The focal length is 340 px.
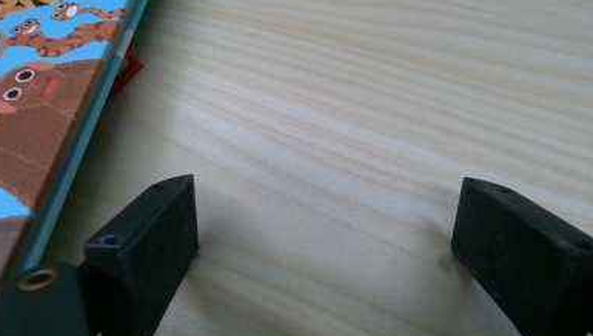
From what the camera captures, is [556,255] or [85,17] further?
[85,17]

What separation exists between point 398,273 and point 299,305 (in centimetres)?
3.0

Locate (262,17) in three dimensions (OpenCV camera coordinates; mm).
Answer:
(-16, -69, 154)

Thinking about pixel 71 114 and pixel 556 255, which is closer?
pixel 556 255

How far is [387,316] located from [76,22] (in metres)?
0.131

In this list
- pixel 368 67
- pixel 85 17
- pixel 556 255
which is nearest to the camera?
pixel 556 255

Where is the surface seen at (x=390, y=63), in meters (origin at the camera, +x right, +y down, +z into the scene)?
(0.039, -0.043, 0.140)

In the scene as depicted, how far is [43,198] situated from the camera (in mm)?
77

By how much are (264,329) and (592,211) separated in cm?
10.9

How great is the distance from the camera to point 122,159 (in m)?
0.115

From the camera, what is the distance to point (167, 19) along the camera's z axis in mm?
153

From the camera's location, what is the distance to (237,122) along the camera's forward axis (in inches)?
4.88

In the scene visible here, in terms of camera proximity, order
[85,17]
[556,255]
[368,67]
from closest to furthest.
[556,255] < [85,17] < [368,67]

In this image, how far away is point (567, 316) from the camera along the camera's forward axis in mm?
62

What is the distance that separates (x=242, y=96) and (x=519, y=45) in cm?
12.2

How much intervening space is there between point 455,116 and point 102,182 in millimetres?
128

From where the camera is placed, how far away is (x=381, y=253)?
100mm

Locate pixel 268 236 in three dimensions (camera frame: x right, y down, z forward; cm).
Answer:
(-0.9, 2.1, 10.3)

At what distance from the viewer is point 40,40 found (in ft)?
0.331

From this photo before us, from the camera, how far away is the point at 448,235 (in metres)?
0.104

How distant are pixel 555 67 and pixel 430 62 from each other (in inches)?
2.03

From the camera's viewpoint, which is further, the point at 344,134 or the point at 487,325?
the point at 344,134

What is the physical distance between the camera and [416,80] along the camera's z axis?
135 mm
